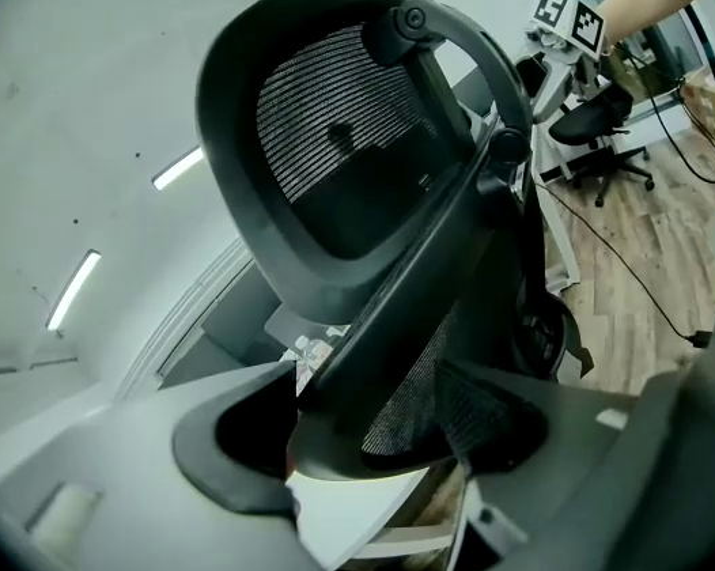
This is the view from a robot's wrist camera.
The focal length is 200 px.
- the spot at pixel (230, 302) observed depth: 81.3 centimetres
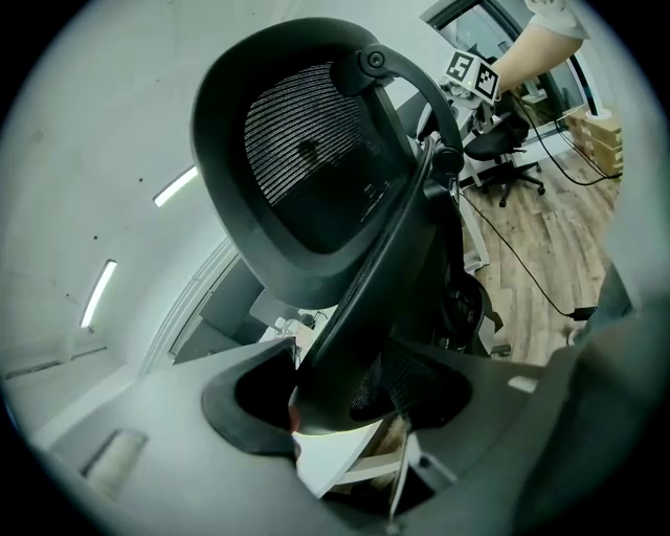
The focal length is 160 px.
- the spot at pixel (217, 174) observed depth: 7.2 centimetres
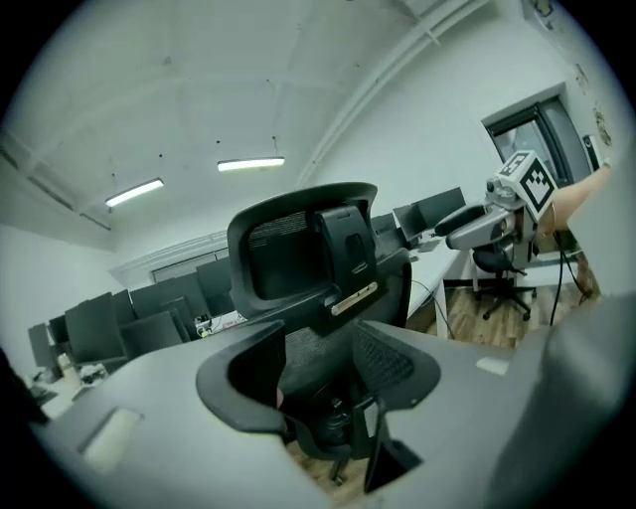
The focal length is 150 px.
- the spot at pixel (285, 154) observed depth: 283.6 centimetres
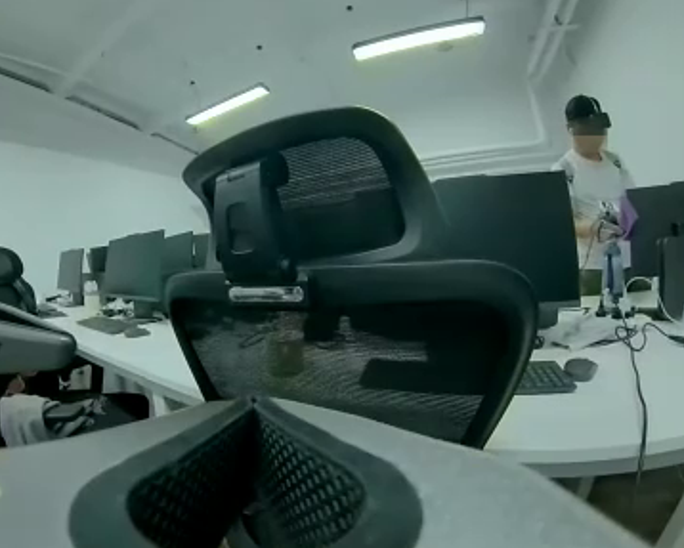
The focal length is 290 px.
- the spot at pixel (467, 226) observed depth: 68.8 centimetres
